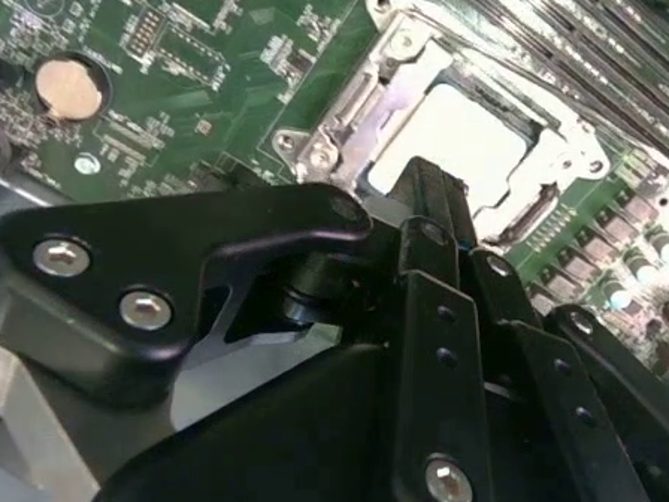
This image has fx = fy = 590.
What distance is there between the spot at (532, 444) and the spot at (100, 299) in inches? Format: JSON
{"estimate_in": 2.4}

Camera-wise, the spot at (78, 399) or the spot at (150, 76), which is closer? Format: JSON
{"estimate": "spot at (78, 399)"}

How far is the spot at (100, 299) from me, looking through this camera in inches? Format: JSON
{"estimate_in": 2.8}

